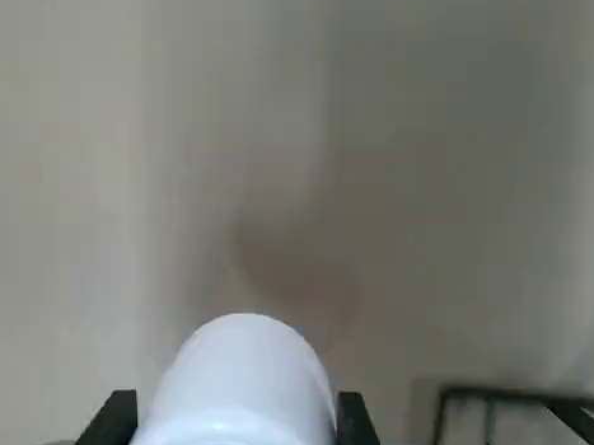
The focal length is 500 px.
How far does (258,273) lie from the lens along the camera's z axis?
0.292m

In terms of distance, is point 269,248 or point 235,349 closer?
point 235,349

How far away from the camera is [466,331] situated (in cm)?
29.6

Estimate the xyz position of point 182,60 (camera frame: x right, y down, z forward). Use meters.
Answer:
(-0.065, -0.092, 0.282)

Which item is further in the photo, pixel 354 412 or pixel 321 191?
pixel 321 191

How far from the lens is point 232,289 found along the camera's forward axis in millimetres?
292

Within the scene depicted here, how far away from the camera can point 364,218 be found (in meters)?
0.290

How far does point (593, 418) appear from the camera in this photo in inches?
11.18

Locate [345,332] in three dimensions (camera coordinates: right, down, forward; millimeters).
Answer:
(29, 66, 295)

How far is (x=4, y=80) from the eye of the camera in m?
0.282

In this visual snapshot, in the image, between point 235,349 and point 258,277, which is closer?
point 235,349

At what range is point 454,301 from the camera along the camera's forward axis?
0.967 feet

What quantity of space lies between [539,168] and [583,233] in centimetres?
4.6

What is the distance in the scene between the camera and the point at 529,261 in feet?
0.962

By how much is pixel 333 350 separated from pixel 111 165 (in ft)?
0.565

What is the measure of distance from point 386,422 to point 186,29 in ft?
0.856

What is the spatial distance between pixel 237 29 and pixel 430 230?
159mm

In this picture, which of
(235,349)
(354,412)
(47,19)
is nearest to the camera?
(354,412)

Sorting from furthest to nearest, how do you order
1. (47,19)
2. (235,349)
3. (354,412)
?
(47,19) > (235,349) > (354,412)

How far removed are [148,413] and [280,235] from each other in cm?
17.2

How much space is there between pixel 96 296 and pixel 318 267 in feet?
0.448

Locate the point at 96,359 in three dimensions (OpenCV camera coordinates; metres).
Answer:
(-0.125, 0.085, 0.295)

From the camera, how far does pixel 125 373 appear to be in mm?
296
